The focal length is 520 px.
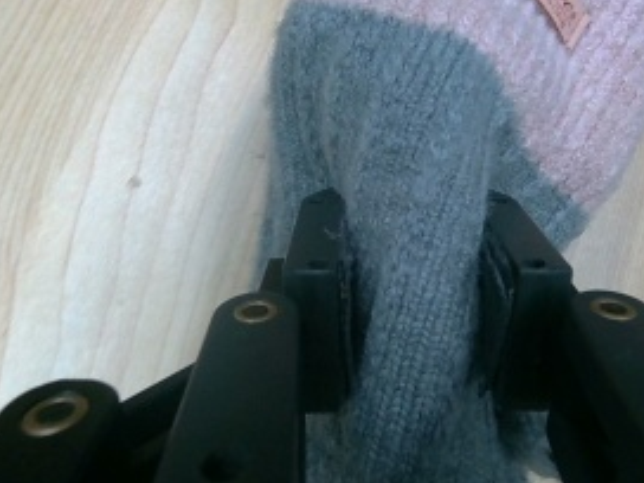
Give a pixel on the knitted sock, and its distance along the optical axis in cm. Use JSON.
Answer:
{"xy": [427, 183], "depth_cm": 8.8}

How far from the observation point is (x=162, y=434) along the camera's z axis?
0.069 m

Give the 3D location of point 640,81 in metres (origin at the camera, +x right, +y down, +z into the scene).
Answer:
(0.070, -0.035, 0.106)

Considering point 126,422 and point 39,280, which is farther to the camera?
point 39,280

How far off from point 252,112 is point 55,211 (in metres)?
0.074

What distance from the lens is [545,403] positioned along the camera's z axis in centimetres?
8.3

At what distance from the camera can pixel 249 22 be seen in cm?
19.6

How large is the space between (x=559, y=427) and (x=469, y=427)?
0.015 meters

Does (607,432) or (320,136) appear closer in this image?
(607,432)

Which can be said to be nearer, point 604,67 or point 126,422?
point 126,422

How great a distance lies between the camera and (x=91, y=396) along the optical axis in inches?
2.55

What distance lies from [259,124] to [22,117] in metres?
0.082

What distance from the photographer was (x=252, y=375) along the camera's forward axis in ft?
0.211

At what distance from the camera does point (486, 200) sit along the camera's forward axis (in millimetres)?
94

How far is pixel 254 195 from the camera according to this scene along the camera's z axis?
18.0 cm

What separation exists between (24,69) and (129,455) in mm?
176

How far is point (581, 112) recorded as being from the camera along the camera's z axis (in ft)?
0.346

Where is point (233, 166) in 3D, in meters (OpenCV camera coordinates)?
(-0.030, -0.026, 0.183)
